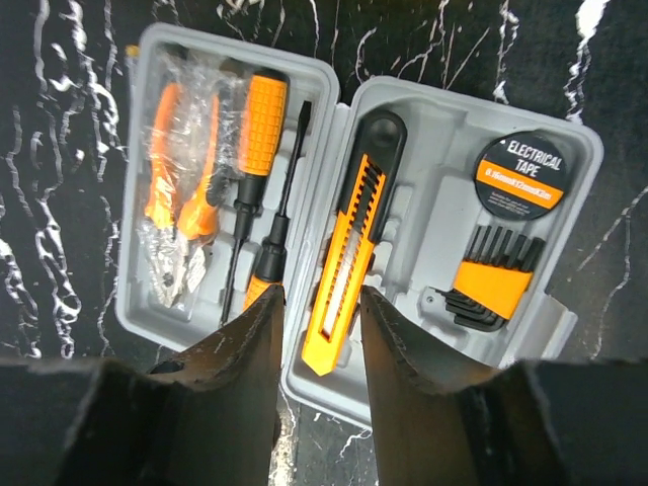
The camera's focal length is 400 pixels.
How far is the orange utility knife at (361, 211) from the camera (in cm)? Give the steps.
True size ≈ 16.0 cm
Opposite edges: (318, 375), (388, 110)
Size in pixels = √((388 − 318)² + (375 − 110)²) = 274 px
Depth = focal length × true size ÷ size in pixels = 400 × 16.0 ÷ 274 = 23.4 cm
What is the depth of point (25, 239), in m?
0.315
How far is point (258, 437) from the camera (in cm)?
8.3
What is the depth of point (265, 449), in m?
0.093
